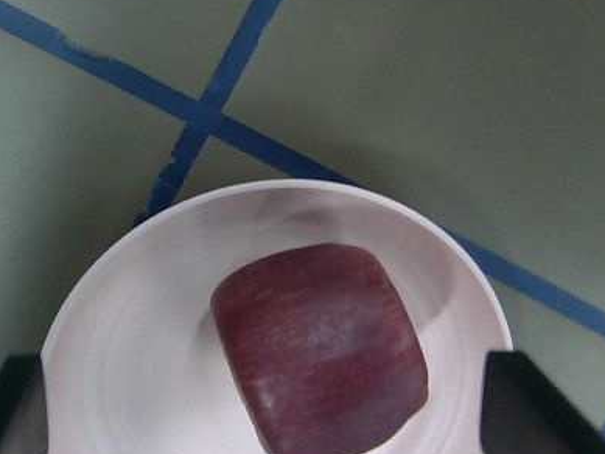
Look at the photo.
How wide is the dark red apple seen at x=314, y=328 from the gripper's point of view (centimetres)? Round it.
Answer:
6 cm
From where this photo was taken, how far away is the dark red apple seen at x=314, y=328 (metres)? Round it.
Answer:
0.24 m
